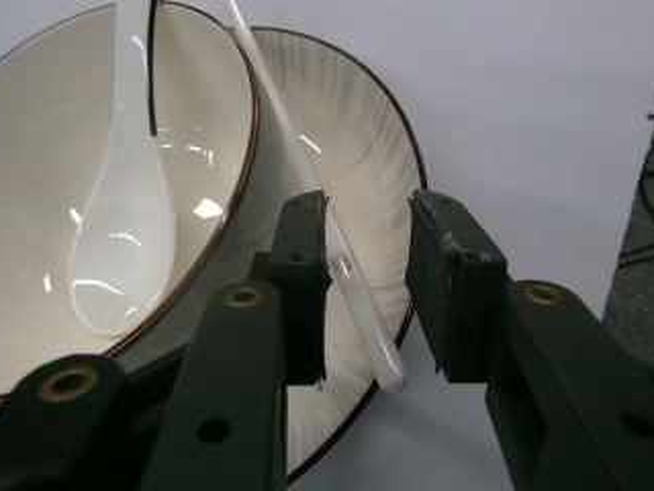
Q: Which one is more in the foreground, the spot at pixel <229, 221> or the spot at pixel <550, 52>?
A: The spot at pixel <229, 221>.
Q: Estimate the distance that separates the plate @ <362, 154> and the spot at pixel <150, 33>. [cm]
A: About 7.7 cm.
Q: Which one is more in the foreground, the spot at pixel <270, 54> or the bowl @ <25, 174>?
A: The bowl @ <25, 174>.
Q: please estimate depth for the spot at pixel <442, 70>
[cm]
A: About 18.2 cm.
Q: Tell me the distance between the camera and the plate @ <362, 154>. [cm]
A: About 16.1 cm.
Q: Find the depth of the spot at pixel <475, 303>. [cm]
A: About 7.6 cm.
